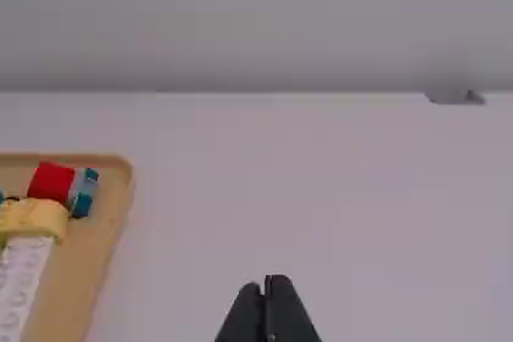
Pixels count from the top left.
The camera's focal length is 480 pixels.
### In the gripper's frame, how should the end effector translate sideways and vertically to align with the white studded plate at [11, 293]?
Left 0.162 m; down 0.152 m.

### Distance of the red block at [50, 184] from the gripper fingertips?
0.326 m.

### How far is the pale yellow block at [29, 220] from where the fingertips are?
0.306 m.

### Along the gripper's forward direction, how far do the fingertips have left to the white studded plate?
0.156 m.

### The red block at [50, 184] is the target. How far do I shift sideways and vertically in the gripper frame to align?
Left 0.169 m; down 0.128 m.

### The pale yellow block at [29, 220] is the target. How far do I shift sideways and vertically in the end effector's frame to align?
Left 0.172 m; down 0.137 m.

